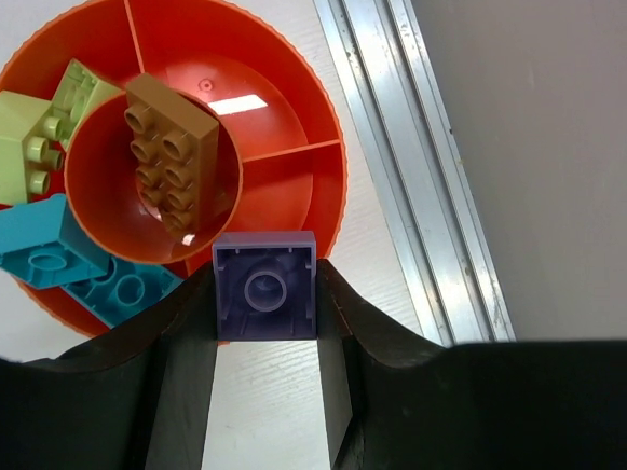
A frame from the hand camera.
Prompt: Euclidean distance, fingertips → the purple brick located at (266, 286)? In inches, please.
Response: 0.6 in

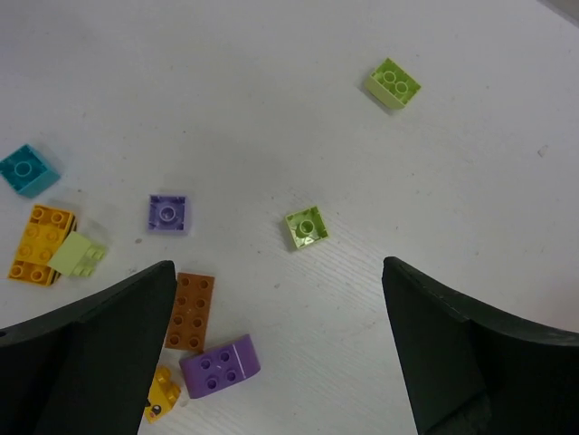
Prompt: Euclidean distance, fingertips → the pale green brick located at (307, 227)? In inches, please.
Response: 6.8 in

